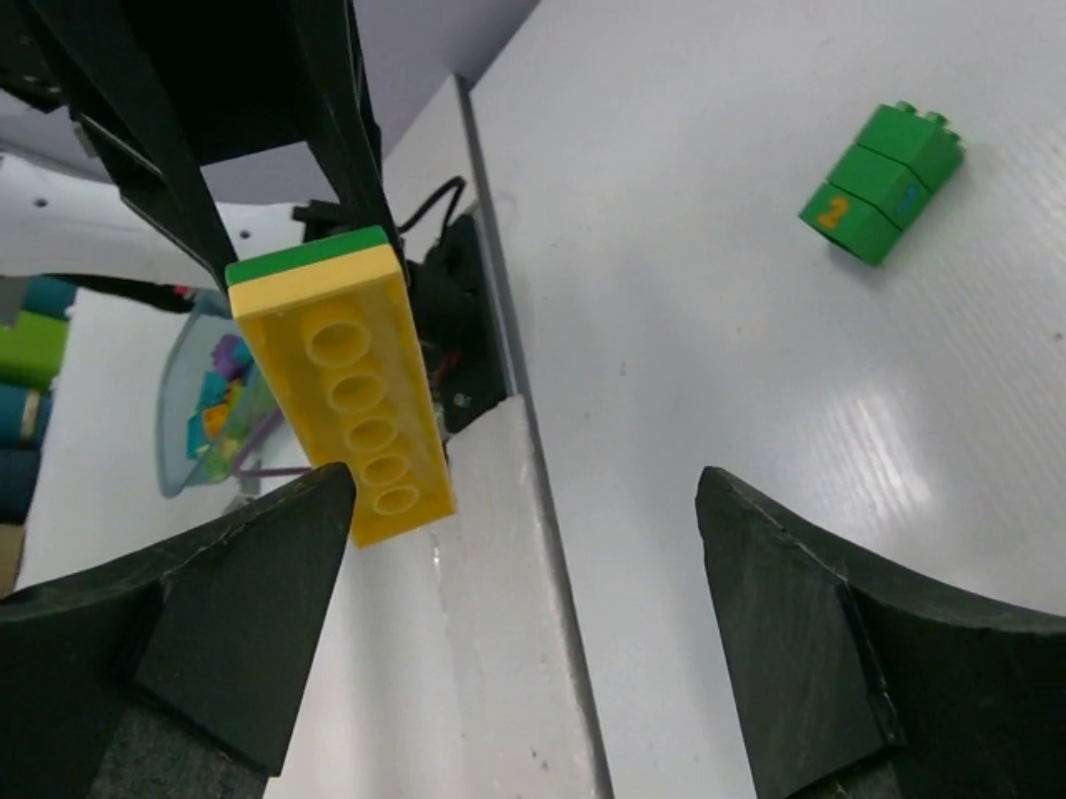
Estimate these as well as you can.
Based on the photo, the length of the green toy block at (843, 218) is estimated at 41 millimeters.
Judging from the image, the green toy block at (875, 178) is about 42 millimeters long.
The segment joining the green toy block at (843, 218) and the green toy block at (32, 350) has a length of 2560 millimeters.
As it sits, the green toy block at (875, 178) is 31 millimeters tall.
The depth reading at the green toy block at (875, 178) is 279 millimeters.
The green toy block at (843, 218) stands 30 millimeters high.
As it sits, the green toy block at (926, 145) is 32 millimeters tall.
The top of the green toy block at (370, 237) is 264 millimeters above the table.
